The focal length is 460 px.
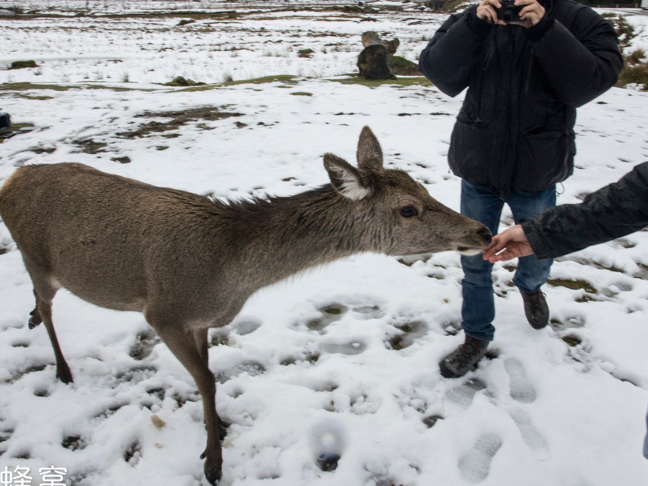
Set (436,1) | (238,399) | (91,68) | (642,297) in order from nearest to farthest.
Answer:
(238,399)
(642,297)
(91,68)
(436,1)

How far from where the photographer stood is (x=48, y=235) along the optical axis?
3.19 metres

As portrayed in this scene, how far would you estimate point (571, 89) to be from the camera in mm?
2697

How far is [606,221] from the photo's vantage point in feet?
6.77

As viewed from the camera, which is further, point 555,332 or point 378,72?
point 378,72

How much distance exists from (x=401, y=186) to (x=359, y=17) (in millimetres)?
41724

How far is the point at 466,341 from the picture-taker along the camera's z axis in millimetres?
3530

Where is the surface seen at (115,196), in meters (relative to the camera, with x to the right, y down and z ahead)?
(-1.41, -0.32, 3.16)

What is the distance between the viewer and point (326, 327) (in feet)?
13.1

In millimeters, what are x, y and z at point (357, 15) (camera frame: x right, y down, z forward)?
(3057, -20568, 41179)

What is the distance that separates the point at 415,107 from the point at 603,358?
764 cm

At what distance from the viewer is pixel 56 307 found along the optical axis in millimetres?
4274

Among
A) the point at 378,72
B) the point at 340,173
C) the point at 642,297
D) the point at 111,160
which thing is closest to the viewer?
the point at 340,173

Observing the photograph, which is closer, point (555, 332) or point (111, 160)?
point (555, 332)

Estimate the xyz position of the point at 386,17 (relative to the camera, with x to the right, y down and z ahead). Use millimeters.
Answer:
(5548, -19801, 39967)

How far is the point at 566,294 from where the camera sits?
4275 mm

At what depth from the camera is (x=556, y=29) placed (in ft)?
8.30

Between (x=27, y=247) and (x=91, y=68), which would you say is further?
(x=91, y=68)

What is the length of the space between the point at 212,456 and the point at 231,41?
25221mm

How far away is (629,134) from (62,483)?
9961mm

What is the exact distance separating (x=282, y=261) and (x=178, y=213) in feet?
2.48

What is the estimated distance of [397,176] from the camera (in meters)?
2.95

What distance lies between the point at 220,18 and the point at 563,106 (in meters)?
41.4
